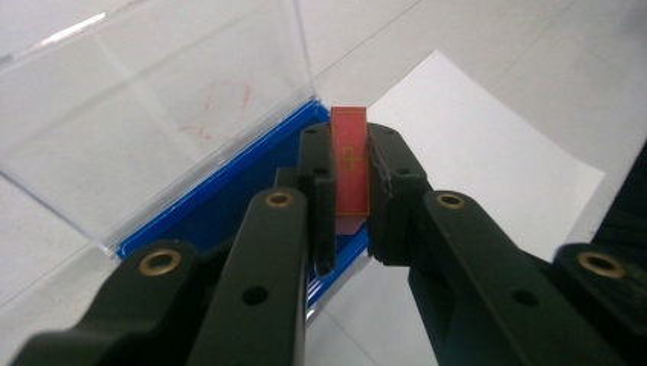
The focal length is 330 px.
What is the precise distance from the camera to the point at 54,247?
163mm

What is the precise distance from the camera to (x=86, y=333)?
0.147 ft

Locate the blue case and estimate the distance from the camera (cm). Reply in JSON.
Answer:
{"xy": [231, 189], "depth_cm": 17.3}

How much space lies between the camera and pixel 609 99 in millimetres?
257

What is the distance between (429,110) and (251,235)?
193mm

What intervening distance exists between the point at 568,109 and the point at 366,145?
223mm

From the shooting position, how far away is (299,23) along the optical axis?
0.247m

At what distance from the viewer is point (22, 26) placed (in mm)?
215

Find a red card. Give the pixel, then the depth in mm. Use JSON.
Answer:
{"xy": [348, 157], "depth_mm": 108}

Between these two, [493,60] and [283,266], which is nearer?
[283,266]

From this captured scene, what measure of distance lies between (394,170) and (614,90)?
0.283 metres

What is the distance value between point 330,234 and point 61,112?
194 mm

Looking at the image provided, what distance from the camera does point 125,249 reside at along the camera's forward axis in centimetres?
15.2

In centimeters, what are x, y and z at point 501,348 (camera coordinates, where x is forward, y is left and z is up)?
(4.8, -2.6, -2.4)

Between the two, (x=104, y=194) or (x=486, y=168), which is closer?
(x=104, y=194)

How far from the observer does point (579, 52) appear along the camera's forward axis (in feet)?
0.901

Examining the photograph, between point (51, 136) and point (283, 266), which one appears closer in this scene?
point (283, 266)

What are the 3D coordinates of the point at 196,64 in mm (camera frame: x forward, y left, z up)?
(219, 85, 79)

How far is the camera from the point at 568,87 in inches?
10.09
